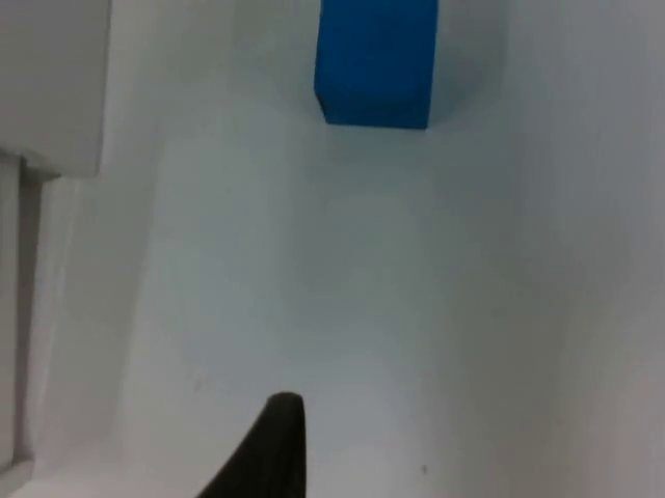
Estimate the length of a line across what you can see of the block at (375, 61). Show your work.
True span ≈ 4.6 cm
Endpoints: (316, 58), (433, 65)
Span in the image = √((433 − 316)² + (65 − 58)²) = 117 px
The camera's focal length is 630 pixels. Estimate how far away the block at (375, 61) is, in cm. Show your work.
Distance from the camera = focal length × true span / span in the image = 630 × 4.6 / 117 = 24.8 cm
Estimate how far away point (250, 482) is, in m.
0.086
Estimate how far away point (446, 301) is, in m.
0.291
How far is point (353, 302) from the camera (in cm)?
29.6
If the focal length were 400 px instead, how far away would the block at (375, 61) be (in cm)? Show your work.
Distance from the camera = focal length × true span / span in the image = 400 × 4.6 / 117 = 15.7 cm
